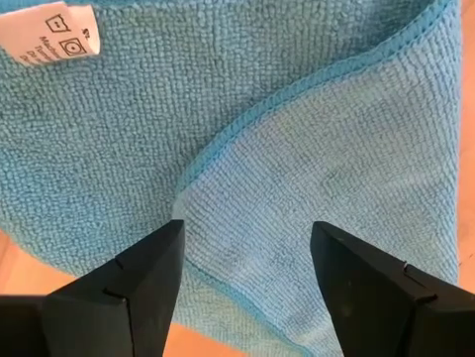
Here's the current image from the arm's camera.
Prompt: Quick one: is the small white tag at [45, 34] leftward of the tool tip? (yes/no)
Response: Yes

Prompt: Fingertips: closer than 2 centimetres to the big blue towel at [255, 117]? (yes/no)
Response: No

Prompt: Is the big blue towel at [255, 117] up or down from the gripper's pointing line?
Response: Up

